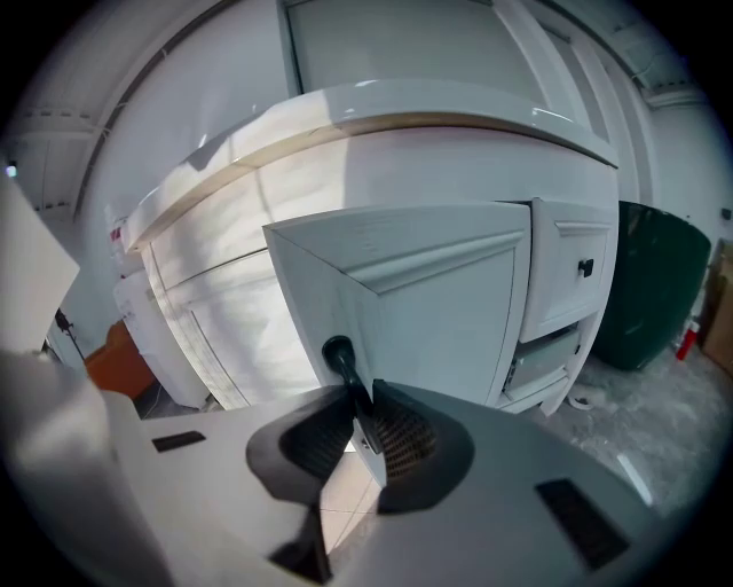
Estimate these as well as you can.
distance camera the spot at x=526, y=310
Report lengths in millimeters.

211mm

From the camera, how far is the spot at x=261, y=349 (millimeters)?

240mm

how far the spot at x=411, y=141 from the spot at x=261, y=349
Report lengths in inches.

13.2in

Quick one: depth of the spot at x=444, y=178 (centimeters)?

15.5cm

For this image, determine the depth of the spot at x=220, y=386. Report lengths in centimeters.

27.7cm

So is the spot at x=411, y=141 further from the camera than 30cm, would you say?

No

